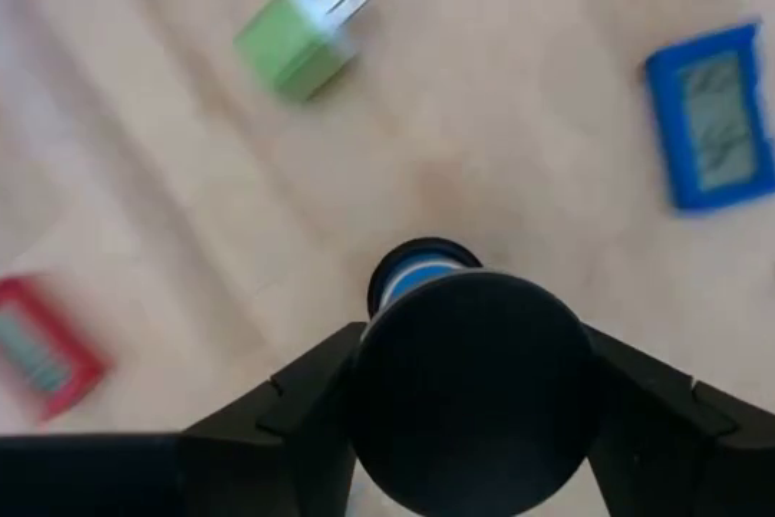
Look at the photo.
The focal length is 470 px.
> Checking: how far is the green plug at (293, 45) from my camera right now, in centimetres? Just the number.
16.7
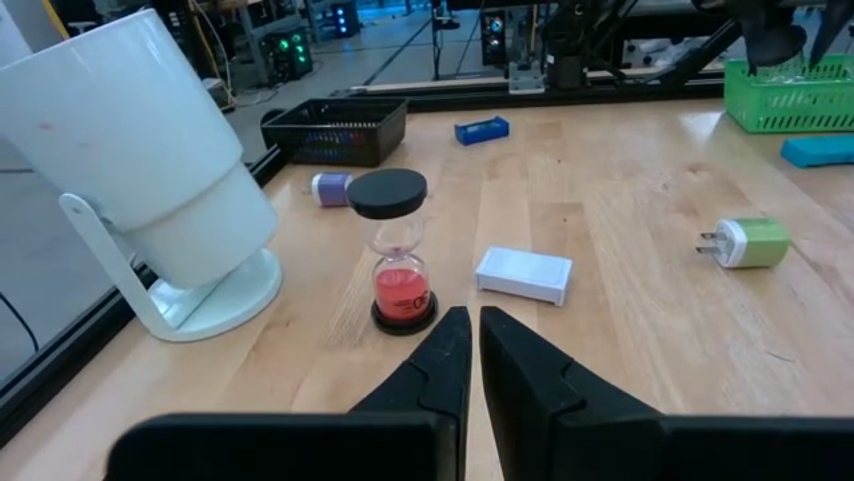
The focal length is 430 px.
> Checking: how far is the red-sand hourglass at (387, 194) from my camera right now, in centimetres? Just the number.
23.6
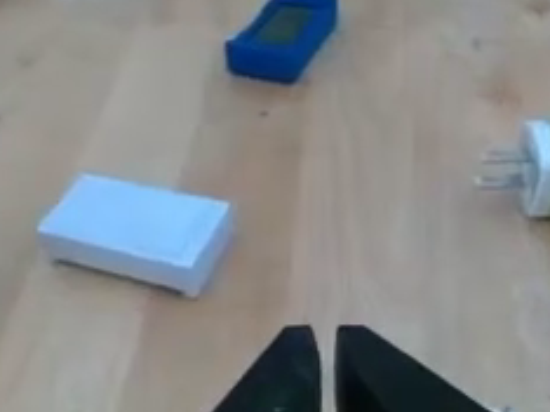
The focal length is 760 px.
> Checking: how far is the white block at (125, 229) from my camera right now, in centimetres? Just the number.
26.2
